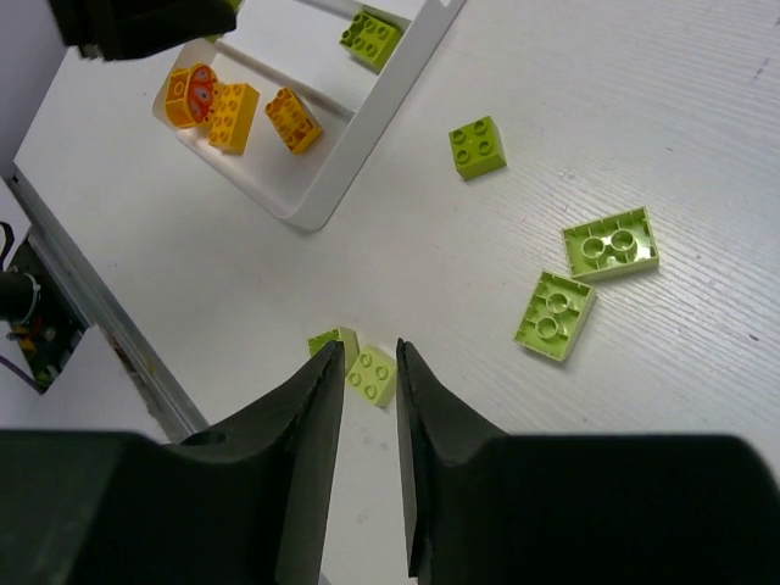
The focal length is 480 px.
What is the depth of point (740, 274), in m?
0.259
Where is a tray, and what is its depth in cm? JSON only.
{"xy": [283, 43], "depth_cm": 47.1}
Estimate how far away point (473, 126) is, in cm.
32.9
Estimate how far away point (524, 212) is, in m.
0.324
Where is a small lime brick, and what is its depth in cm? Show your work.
Pixel: (372, 374)
Opposite edges: (364, 395), (388, 355)
Apparent span = √((388 − 364)² + (395 − 355)²) = 47 px
True span ≈ 3.3 cm
Depth = focal length × true span ÷ apparent span = 480 × 3.3 ÷ 47 = 33.7 cm
